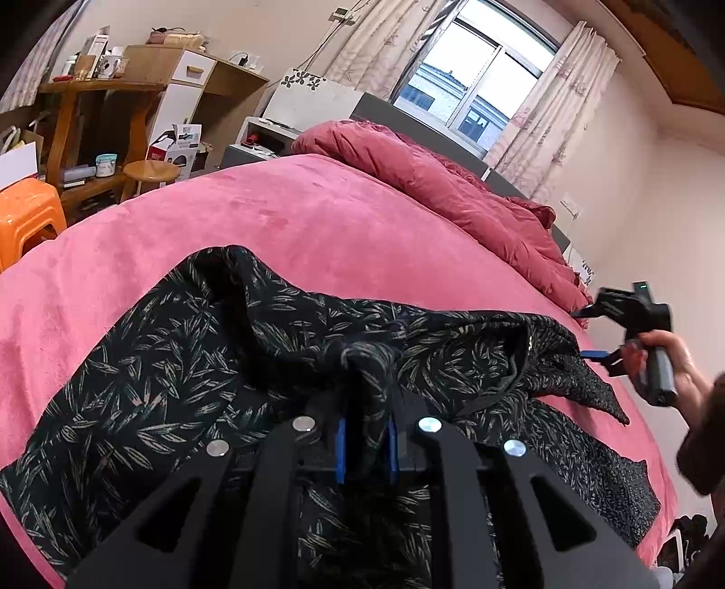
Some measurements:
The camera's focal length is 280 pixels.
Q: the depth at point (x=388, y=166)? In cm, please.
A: 89.4 centimetres
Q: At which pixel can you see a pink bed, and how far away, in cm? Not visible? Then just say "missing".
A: (x=316, y=226), 29.2 centimetres
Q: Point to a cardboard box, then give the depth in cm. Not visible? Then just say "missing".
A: (x=174, y=145), 85.2 centimetres
